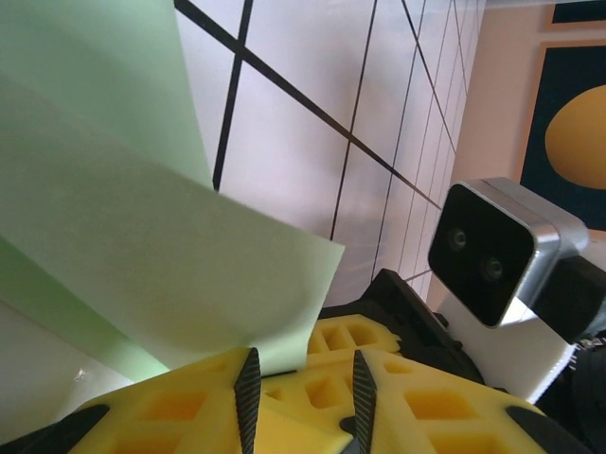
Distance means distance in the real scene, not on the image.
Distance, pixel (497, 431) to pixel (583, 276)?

7.5 centimeters.

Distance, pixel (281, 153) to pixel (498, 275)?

8.7 centimeters.

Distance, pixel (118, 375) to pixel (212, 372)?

3.2 centimeters.

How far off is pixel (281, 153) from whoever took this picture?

14.2 centimeters.

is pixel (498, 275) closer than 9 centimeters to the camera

No.

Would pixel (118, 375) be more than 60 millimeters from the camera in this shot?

Yes.

